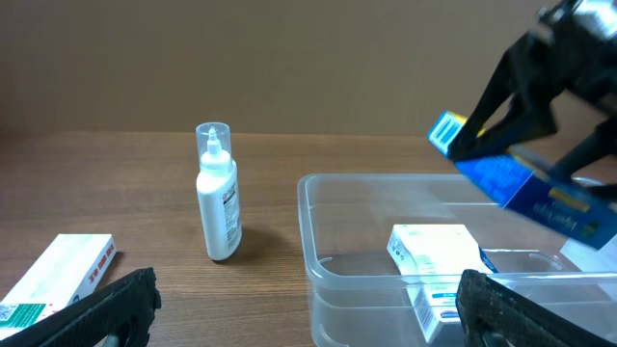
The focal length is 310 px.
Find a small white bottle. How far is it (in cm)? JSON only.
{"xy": [217, 178], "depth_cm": 28.6}
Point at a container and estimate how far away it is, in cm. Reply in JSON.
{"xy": [352, 205], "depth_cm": 31.5}
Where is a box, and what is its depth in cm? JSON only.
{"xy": [63, 276], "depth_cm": 27.2}
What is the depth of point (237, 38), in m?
0.529
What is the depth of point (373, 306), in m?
0.216
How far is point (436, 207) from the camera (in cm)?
32.5
